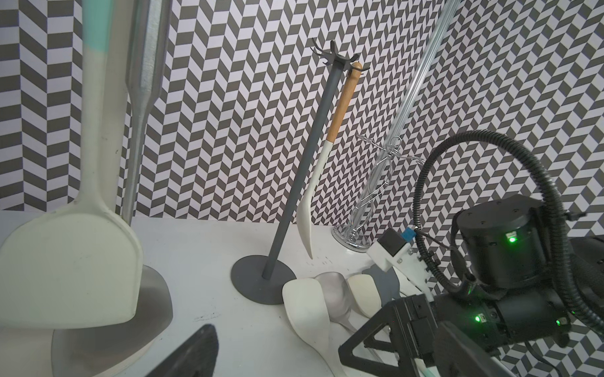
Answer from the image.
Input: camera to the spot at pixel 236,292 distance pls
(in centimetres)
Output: 40.8 cm
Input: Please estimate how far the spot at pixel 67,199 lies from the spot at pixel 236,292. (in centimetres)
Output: 35.3 cm
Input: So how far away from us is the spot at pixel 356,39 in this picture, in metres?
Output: 0.633 m
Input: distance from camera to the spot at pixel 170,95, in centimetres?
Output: 46.2 cm
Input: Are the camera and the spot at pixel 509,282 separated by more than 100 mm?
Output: Yep
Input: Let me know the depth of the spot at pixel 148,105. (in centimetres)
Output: 18.8 cm
